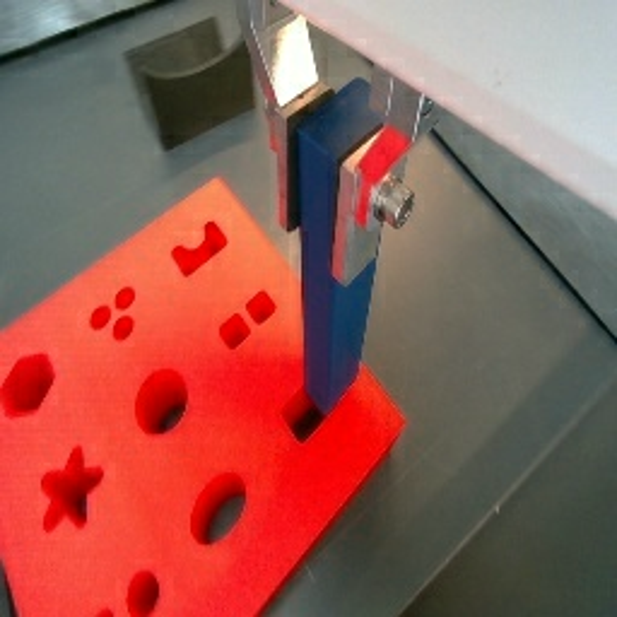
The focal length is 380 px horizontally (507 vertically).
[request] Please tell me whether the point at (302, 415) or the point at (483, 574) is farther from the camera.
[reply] point at (302, 415)
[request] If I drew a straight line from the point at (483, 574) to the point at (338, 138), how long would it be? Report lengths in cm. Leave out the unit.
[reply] 22.5
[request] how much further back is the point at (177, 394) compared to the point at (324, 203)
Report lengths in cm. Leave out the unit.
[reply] 16.2
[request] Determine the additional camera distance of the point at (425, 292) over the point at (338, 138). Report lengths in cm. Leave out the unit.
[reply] 24.2
